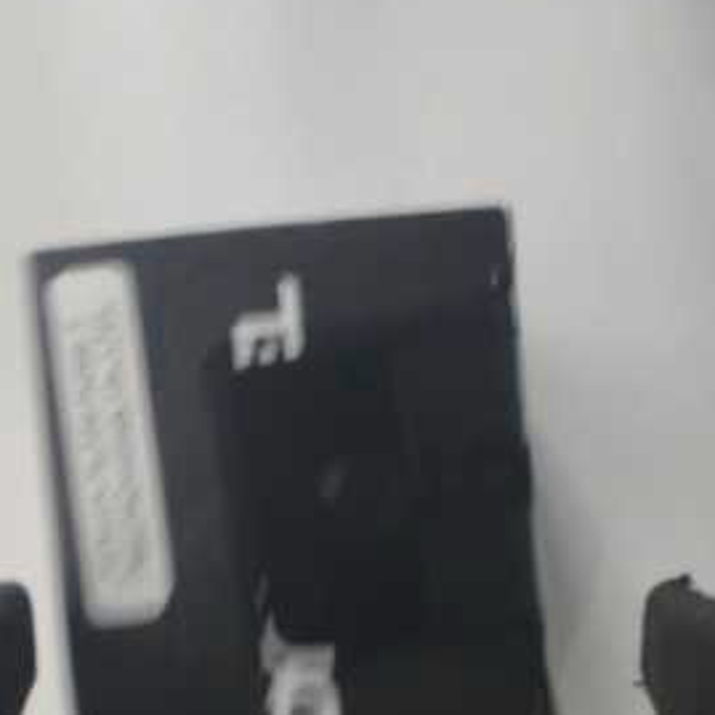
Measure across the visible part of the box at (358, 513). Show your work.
True span ≈ 4.6 cm
Endpoints: (61, 544), (529, 496)
Span in the image = sqrt((529 - 61)^2 + (544 - 496)^2) = 470 px
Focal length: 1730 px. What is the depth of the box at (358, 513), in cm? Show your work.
Depth = focal length * true span / span in the image = 1730 * 4.6 / 470 = 16.9 cm
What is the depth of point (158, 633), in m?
0.169
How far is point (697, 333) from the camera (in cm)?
22.0
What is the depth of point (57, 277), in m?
0.171
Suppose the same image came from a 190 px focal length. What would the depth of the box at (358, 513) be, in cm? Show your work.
Depth = focal length * true span / span in the image = 190 * 4.6 / 470 = 1.9 cm
